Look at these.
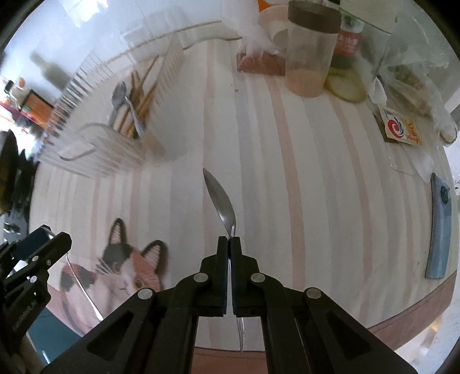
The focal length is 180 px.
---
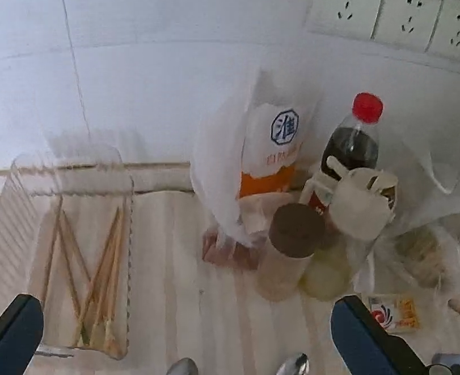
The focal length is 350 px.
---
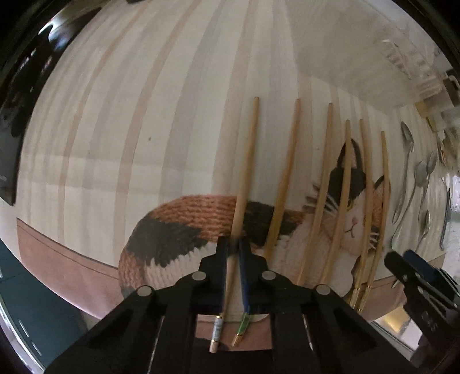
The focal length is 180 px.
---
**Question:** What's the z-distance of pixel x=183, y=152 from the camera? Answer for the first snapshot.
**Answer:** 0.199 meters

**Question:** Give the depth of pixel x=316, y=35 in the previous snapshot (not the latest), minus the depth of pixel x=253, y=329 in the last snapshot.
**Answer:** 0.232 meters

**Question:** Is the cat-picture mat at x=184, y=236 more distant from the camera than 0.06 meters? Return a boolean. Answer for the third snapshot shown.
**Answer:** True

